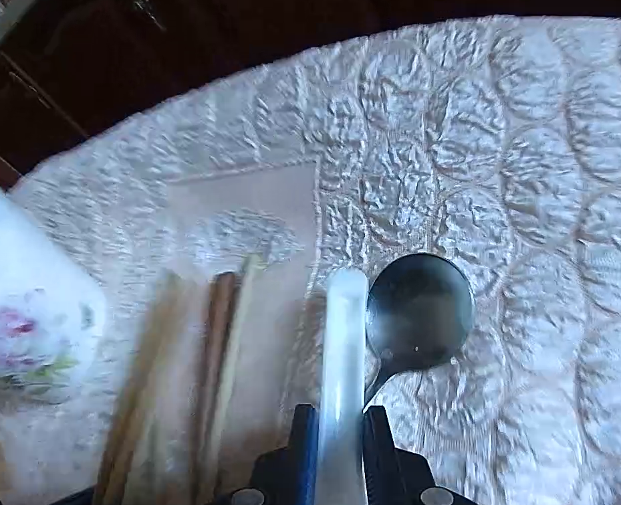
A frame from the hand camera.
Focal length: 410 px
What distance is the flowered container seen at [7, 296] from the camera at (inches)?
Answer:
Its depth is about 6.6 in.
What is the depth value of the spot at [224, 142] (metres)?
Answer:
It's about 0.205 m away.
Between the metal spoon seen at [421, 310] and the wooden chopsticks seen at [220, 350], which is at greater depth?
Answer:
That's the wooden chopsticks.
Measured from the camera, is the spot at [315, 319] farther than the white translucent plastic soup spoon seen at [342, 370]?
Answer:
yes
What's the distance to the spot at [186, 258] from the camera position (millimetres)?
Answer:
216 mm.
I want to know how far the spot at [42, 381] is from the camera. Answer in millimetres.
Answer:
The camera is 197 mm from the spot at [42, 381].
